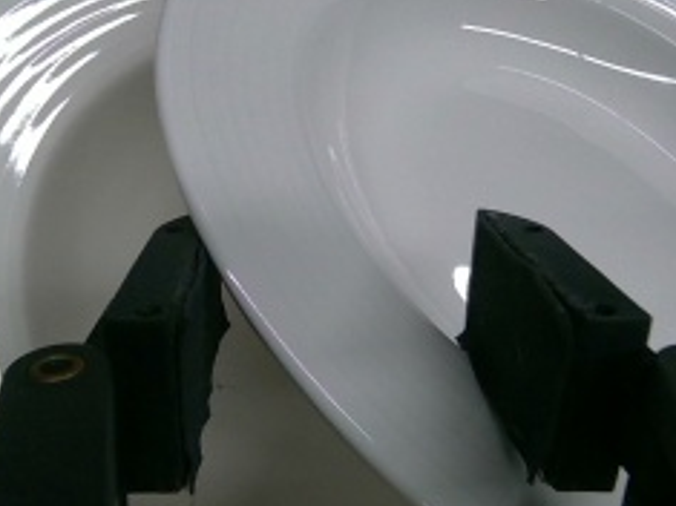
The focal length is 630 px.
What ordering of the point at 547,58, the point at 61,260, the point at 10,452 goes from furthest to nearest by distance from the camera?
the point at 547,58
the point at 61,260
the point at 10,452

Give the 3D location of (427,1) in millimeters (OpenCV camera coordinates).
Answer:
(25, -71, 175)

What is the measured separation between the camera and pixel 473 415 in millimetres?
89

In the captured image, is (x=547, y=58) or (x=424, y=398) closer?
(x=424, y=398)

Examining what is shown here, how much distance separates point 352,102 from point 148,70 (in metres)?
0.05

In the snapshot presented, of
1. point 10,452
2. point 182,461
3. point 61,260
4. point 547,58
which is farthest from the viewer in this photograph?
point 547,58

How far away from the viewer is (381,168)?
0.15 m

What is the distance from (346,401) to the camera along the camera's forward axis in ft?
0.28

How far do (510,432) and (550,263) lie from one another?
24mm

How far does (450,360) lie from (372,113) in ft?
0.28

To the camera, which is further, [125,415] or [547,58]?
[547,58]

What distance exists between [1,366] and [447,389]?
0.241 feet

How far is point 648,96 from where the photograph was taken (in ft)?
0.65

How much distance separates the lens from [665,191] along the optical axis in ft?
0.63

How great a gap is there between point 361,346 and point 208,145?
3.8 centimetres

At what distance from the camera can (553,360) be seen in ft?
0.24

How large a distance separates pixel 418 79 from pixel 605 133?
6.4 centimetres

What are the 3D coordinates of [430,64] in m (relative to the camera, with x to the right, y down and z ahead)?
(0.026, -0.053, 0.177)

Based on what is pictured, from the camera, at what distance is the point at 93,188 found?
0.464 ft

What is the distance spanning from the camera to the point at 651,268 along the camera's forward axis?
17.5 centimetres

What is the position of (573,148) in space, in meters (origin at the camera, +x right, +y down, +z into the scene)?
(0.069, -0.031, 0.188)

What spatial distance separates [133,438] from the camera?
0.08 m
